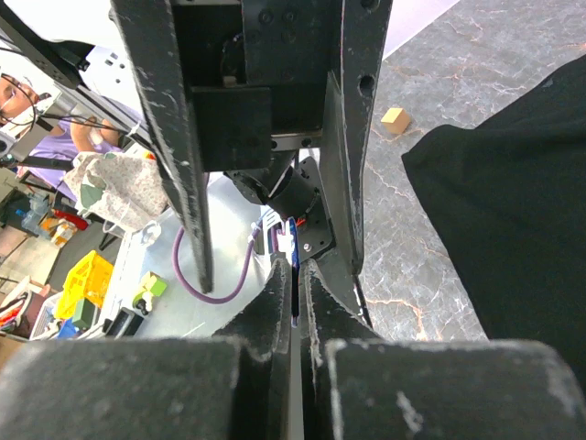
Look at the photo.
**How deep is the clothing seen at (552, 188) relative to the fingertips, in the gripper's pointing direction? No need to be exact.**
About 17 cm.

**I need to center on the clothing seen at (552, 188). Shift left or right?**
My answer: right.

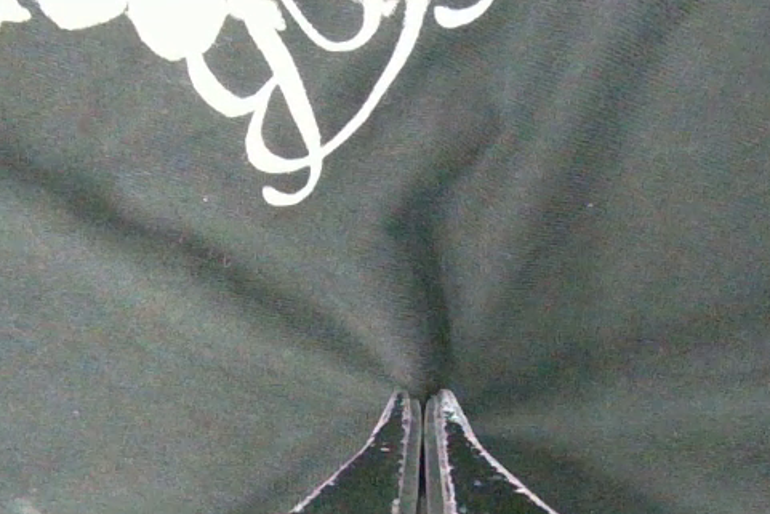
**How deep is the clothing seen at (701, 215) relative to the fingertips, in the gripper's pointing direction? No need to be exact.**
About 2 cm.

**I need to center on the clothing seen at (701, 215). Shift left or right?**
My answer: right.

